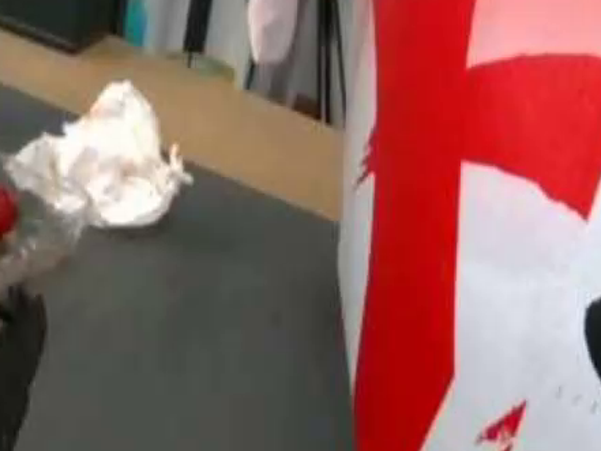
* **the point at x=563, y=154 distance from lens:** 18.6 cm
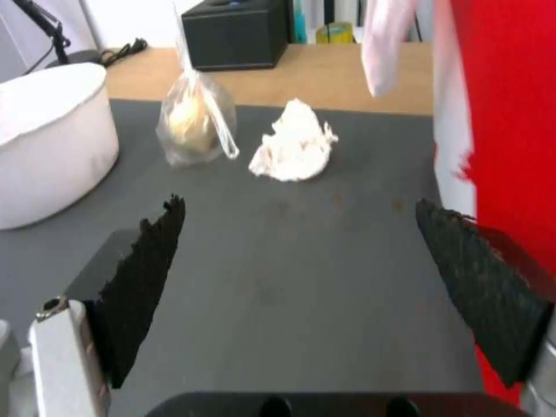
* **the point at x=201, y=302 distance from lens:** 27.1 cm
